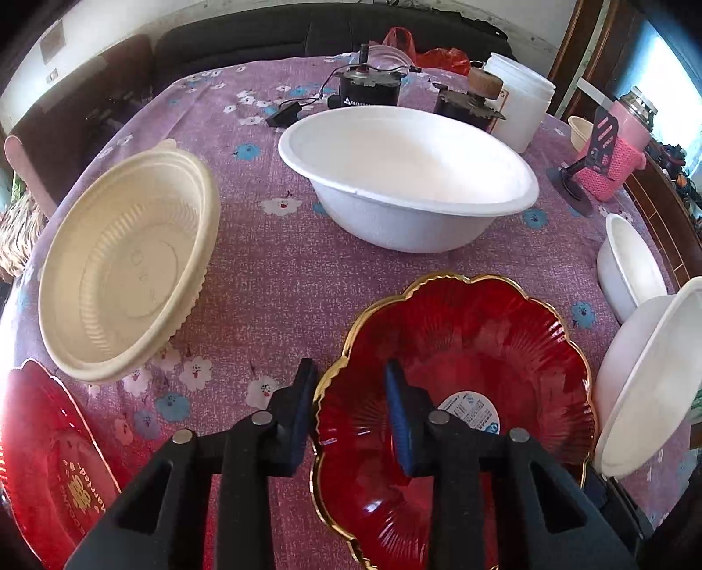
Tell me the distance from the viewpoint to the spot at pixel (136,371).
A. 0.01 m
B. 0.12 m
C. 0.06 m
D. 0.03 m
B. 0.12 m
What's the camera's distance to the spot at pixel (431,189)?
A. 0.60 m
B. 0.33 m
C. 1.07 m
D. 0.18 m
D. 0.18 m
Estimate how far from the lens the spot at pixel (500,239) is.
A. 0.09 m
B. 0.18 m
B. 0.18 m
The spot at pixel (192,146) and the spot at pixel (360,350): which is further from the camera?
A. the spot at pixel (360,350)
B. the spot at pixel (192,146)
B. the spot at pixel (192,146)
which is deeper the spot at pixel (172,261) or the spot at pixel (546,184)
A. the spot at pixel (546,184)
B. the spot at pixel (172,261)
A. the spot at pixel (546,184)
The spot at pixel (546,184) is how far from the spot at pixel (431,189)?
A. 0.11 m
B. 0.17 m
C. 0.07 m
B. 0.17 m
